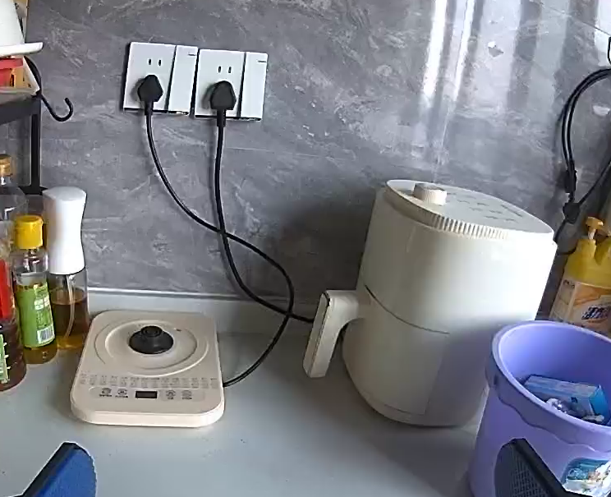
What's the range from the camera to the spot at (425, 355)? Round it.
52 centimeters.
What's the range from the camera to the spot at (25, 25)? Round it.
50 centimeters.
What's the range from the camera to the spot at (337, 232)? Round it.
71 centimeters.
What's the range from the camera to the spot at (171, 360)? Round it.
58 centimeters.
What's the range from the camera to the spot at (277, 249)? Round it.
70 centimeters.
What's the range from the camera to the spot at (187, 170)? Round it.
64 centimeters.
